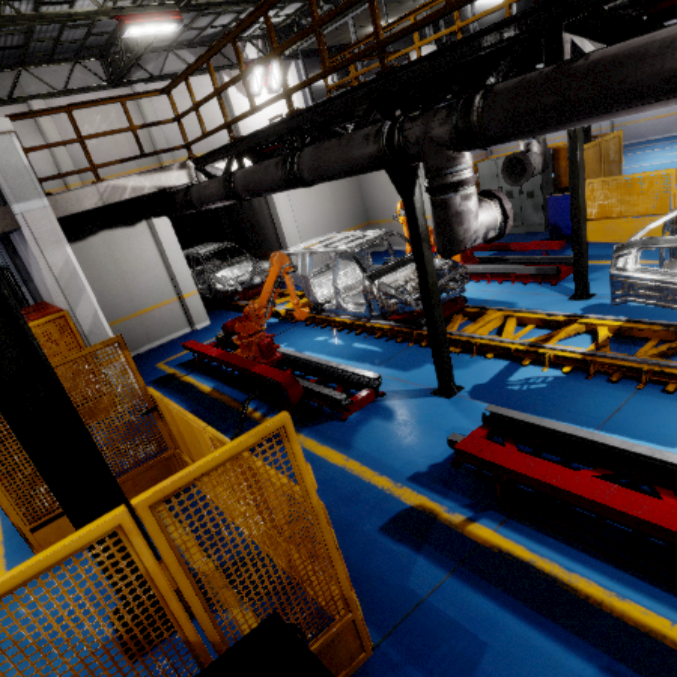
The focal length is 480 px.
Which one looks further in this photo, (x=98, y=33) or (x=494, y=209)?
(x=98, y=33)

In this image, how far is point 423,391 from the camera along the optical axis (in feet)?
24.1

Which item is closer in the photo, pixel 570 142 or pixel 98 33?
pixel 570 142

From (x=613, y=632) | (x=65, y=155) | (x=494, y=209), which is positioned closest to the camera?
(x=613, y=632)

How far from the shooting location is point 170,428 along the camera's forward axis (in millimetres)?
6255

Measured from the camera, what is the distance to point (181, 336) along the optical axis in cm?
1430

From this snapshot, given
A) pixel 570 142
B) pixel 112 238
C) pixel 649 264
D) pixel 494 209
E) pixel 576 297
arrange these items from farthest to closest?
pixel 112 238 → pixel 649 264 → pixel 576 297 → pixel 570 142 → pixel 494 209

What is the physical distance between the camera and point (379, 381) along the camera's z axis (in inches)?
294

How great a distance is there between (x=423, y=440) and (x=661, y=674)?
347cm

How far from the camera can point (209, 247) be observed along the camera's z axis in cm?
1731

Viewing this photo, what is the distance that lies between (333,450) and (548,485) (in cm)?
310

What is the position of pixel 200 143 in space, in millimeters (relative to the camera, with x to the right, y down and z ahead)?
(-6121, -8487, 22471)

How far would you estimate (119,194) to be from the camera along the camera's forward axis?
9759 millimetres

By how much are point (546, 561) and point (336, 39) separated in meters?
19.3

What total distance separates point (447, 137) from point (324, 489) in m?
4.04

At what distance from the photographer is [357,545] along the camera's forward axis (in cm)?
471

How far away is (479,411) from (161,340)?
10.4 meters

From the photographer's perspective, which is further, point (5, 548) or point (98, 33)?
point (98, 33)

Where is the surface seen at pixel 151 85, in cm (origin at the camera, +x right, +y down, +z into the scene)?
(-770, -1024, 2103)

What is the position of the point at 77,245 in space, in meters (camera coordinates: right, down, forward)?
(-6.64, -2.26, 12.59)

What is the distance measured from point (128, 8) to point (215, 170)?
6114 millimetres

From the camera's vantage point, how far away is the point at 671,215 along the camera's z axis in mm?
6315

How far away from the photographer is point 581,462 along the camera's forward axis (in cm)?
487
